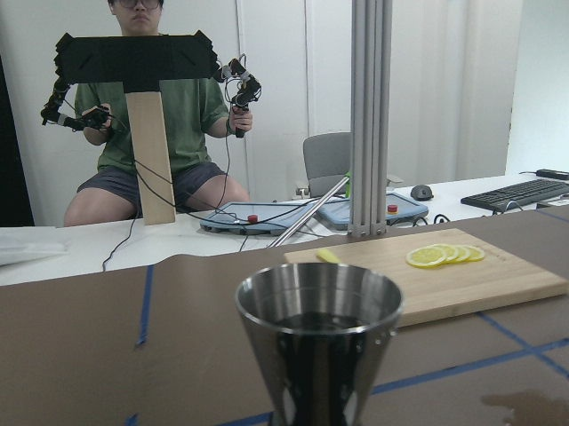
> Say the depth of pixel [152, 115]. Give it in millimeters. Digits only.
1208
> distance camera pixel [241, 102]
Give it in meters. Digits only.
1.344
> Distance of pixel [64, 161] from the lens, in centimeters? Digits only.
231.1
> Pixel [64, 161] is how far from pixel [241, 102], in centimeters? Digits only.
146.1
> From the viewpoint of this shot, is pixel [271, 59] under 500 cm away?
yes
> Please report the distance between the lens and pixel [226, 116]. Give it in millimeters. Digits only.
1669
